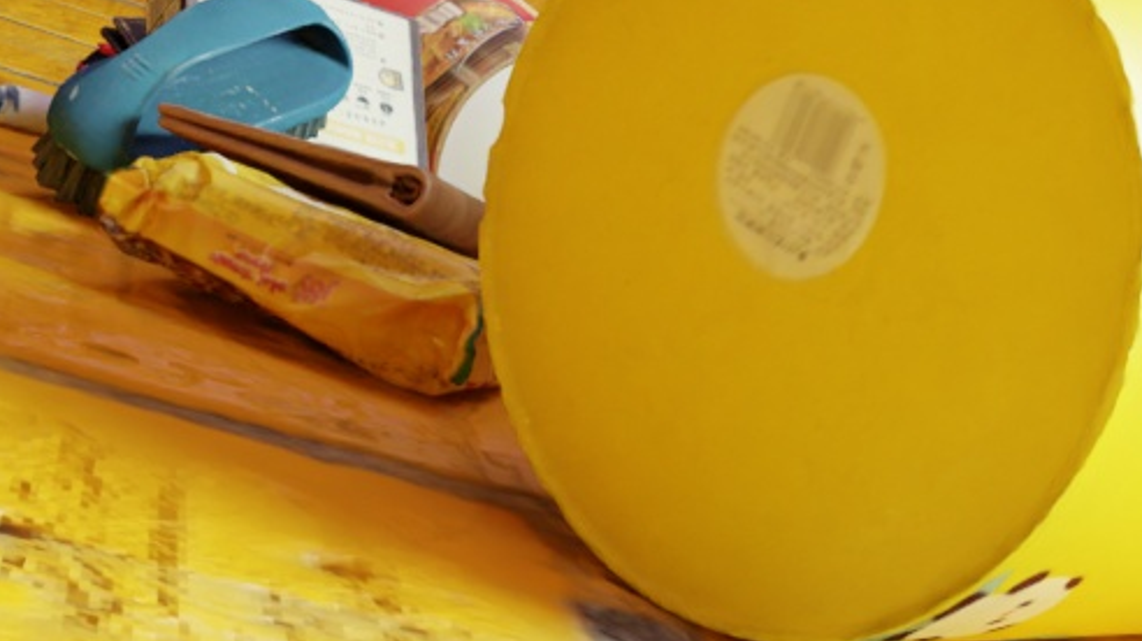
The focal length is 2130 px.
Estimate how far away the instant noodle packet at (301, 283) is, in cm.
66.6
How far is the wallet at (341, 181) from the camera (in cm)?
74.4
